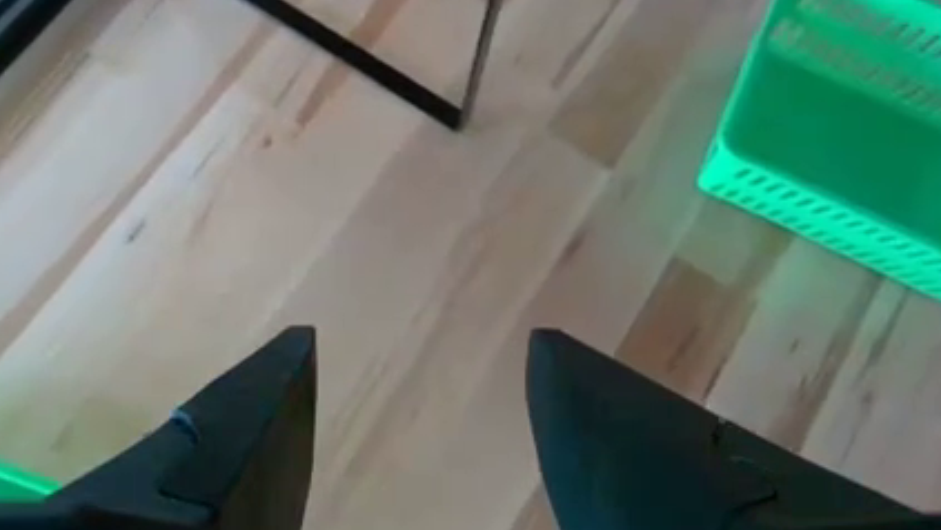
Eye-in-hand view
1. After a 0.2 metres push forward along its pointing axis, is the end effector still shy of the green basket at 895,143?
yes
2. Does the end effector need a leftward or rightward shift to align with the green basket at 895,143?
Measured against the claw, the green basket at 895,143 lies right.
